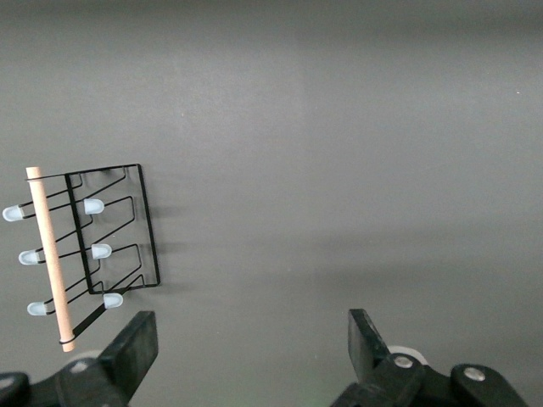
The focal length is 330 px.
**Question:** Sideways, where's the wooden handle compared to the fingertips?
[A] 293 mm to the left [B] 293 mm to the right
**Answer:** A

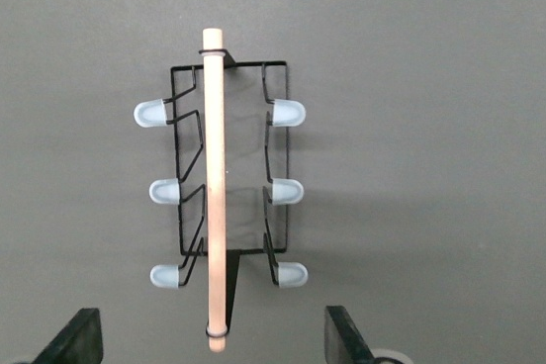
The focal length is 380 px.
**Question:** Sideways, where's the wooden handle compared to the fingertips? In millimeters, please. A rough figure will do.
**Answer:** 8 mm to the left

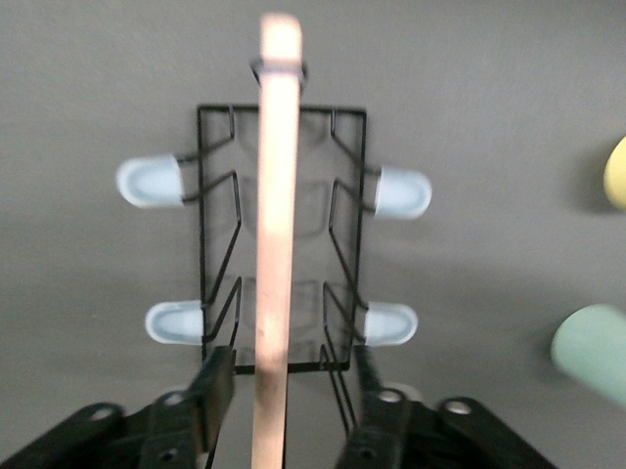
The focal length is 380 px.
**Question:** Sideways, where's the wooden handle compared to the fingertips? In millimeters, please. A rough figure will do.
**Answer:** 3 mm to the left

